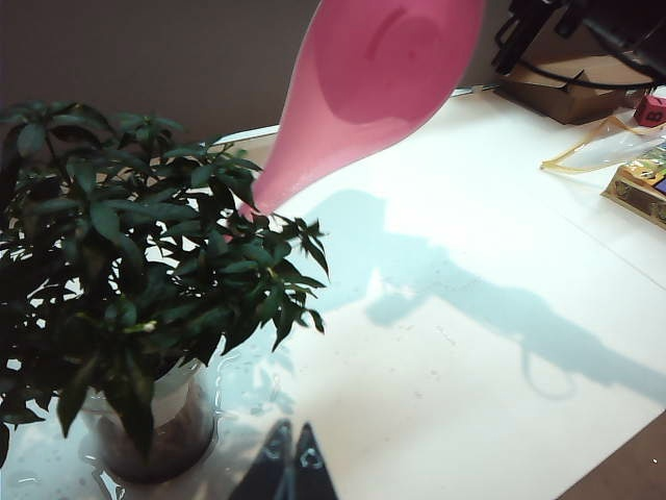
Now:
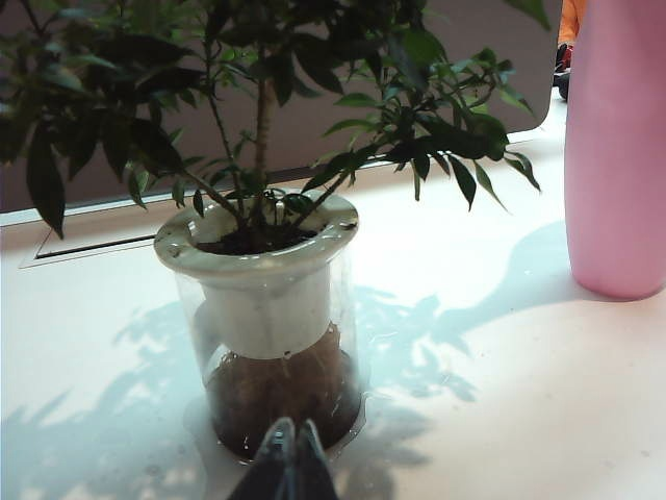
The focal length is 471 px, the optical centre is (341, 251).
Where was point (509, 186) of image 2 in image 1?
[337, 183]
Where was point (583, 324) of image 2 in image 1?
[370, 338]
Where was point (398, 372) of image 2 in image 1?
[241, 394]
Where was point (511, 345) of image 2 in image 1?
[321, 361]
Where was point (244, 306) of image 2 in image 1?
hidden
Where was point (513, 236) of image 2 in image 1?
[334, 247]
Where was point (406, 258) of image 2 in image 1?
hidden
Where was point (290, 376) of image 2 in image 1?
[163, 437]
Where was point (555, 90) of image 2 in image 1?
hidden
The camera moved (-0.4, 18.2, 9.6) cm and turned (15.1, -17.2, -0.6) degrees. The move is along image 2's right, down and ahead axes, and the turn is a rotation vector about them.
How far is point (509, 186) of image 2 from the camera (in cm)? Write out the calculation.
Match in image 1: (337, 183)
Lens distortion: small
With the camera's turn undone = (337, 183) rotated by (-15.1, 17.2, 0.6) degrees = (483, 309)
Disparity in y = 309 - 186 = 123 px
Pixels from centre = 309 - 251 = 58 px
Depth = (focal length * move down - pixels from centre * move ahead) / disparity = (471 * 18.2 - 58 * 9.6) / 123 = (8572.2 - 556.8) / 123 = 8015.4 / 123 = 65.2 cm
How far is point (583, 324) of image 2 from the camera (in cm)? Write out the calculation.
Match in image 1: (370, 338)
Lens distortion: small
With the camera's turn undone = (370, 338) rotated by (-15.1, 17.2, 0.6) degrees = (528, 490)
Disparity in y = 490 - 324 = 166 px
Pixels from centre = 490 - 251 = 239 px
Depth = (focal length * move down - pixels from centre * move ahead) / disparity = (471 * 18.2 - 239 * 9.6) / 166 = (8572.2 - 2294.4) / 166 = 6277.8 / 166 = 37.8 cm
